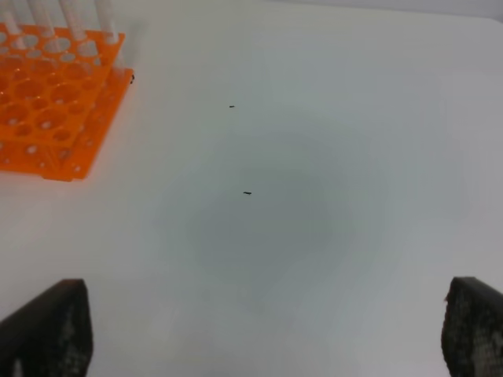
How far across, left or right, is the rack at 55,102 from the jaws?
A. 182 mm right B. 182 mm left
-> B.
How far must the jaws travel forward to reach the level of the rack at 55,102?
A. 81 mm B. 172 mm C. 369 mm D. 38 mm
-> C.
